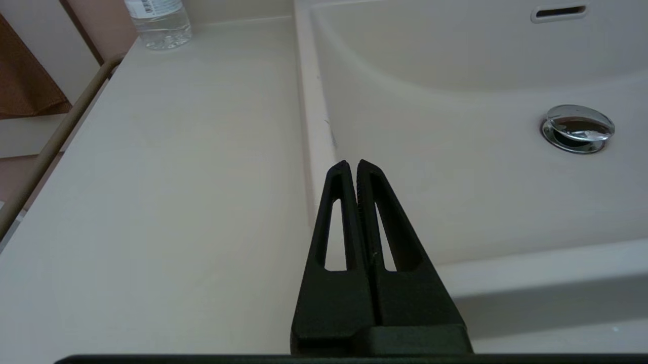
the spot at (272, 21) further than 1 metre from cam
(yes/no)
no
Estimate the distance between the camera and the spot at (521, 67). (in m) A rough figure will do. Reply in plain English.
The spot at (521, 67) sits 0.41 metres from the camera.
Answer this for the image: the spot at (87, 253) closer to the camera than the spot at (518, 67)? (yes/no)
yes
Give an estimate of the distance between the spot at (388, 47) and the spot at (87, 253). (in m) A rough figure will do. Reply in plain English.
From the spot at (388, 47) to the spot at (87, 253) it is 0.38 metres.
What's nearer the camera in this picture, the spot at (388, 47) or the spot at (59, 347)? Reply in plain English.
Looking at the spot at (388, 47) and the spot at (59, 347), the camera sits closer to the spot at (59, 347).
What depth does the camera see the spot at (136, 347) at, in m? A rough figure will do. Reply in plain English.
Looking through the camera, the spot at (136, 347) is about 0.23 metres away.
